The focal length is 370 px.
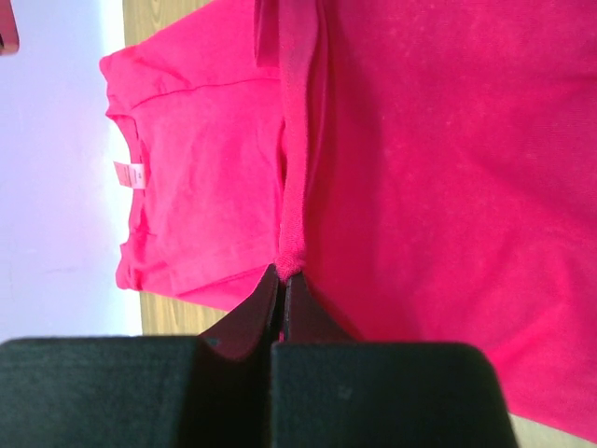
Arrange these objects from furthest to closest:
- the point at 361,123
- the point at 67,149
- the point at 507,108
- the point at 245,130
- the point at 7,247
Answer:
the point at 67,149, the point at 7,247, the point at 245,130, the point at 361,123, the point at 507,108

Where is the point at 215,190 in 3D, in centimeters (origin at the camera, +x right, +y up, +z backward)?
(-6.9, 3.1, -29.9)

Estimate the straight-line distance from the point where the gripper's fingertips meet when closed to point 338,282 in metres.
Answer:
0.056

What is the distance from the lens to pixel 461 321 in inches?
7.33

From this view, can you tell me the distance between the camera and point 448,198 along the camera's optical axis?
0.187 metres

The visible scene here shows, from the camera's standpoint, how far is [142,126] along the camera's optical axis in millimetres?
350

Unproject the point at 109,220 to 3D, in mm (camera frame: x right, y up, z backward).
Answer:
(-217, 9, -412)

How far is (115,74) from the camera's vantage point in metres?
0.347

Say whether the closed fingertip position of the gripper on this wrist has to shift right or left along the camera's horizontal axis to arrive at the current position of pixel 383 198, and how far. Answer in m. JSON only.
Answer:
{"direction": "right", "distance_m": 0.052}

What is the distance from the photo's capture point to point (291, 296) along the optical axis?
10.7 centimetres

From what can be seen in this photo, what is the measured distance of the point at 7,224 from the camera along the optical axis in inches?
13.31

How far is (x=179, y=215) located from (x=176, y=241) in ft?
0.081

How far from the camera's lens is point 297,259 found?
138mm

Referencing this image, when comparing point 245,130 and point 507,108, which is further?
point 245,130

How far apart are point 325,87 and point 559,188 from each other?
0.119 meters

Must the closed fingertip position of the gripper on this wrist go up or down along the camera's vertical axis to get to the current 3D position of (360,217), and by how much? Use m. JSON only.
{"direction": "up", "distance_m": 0.024}

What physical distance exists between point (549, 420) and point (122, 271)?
36.7cm

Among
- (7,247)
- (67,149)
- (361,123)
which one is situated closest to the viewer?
(361,123)

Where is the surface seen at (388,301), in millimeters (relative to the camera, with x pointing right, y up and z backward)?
(48, -40, -199)

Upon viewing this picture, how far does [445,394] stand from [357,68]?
19.2 cm

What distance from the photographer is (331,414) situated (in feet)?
0.097

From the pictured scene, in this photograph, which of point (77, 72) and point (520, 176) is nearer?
point (520, 176)

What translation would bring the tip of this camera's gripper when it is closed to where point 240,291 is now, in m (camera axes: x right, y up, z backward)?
(-0.043, -0.032, -0.148)

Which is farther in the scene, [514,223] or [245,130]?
[245,130]

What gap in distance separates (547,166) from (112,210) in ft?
1.350

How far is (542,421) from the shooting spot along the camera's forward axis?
175 millimetres

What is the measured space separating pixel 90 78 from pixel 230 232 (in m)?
0.253
